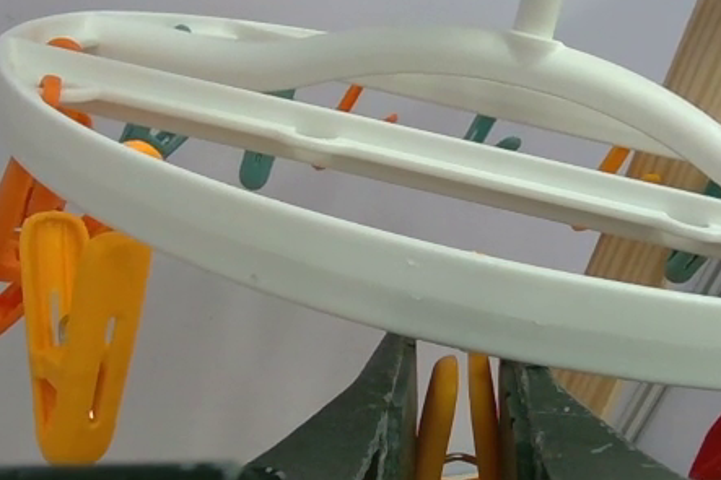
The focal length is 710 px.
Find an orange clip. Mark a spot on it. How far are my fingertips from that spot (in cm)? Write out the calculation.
Where the fingertips would meet: at (460, 344), depth ≈ 14.9 cm
Orange clip: at (82, 272), depth ≈ 14.9 cm
Forward = object depth - fingertip depth = 14.9 - 14.9 = 0.0 cm
Right of the fingertips ≈ -8.1 cm
Down from the fingertips ≈ -1.5 cm
Straight-line distance = sqrt(forward^2 + right^2 + down^2) = sqrt(0.0^2 + (-8.1)^2 + (-1.5)^2) = 8.2 cm
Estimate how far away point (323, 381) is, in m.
0.671
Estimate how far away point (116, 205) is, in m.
0.130
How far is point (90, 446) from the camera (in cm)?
15.6
